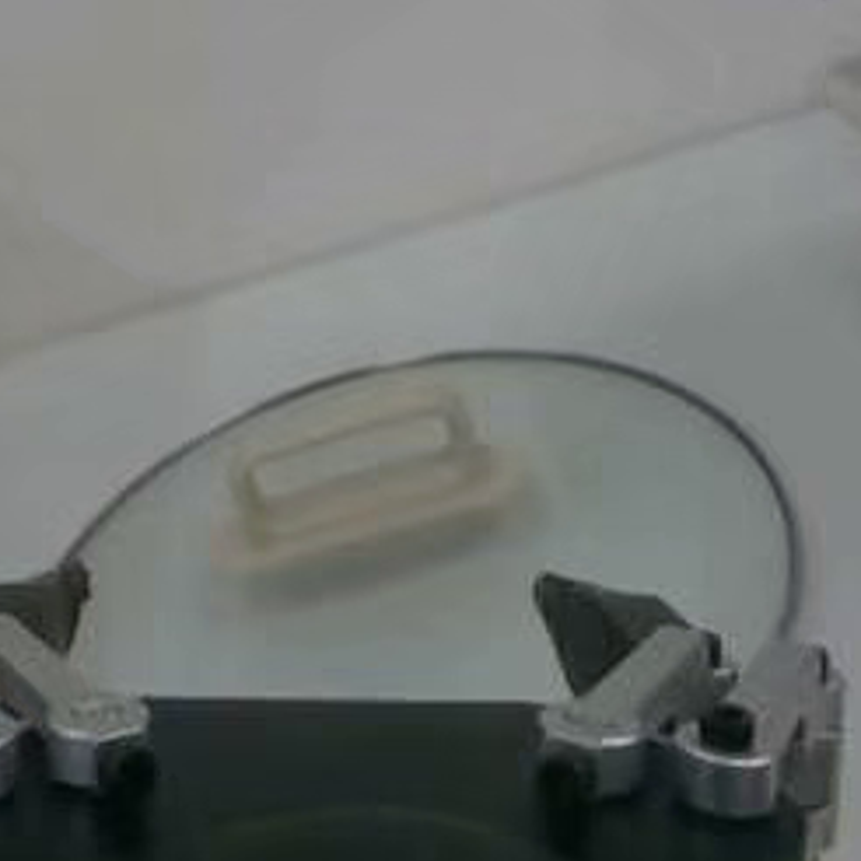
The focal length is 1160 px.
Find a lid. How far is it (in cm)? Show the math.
Location: (316, 561)
Endpoints: (92, 526), (792, 526)
Apparent size = 792 - 92 = 700 px
True size: about 27.6 cm
Distance from the camera = focal length * true size / apparent size = 1160 * 27.6 / 700 = 45.7 cm
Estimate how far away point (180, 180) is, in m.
0.663
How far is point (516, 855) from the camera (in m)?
0.130
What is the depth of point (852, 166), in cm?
57.1
